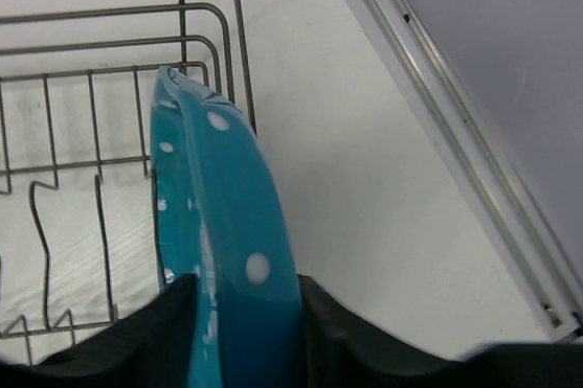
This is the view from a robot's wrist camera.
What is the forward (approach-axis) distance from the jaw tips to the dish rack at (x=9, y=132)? 158 mm
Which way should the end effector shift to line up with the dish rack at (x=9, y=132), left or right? left
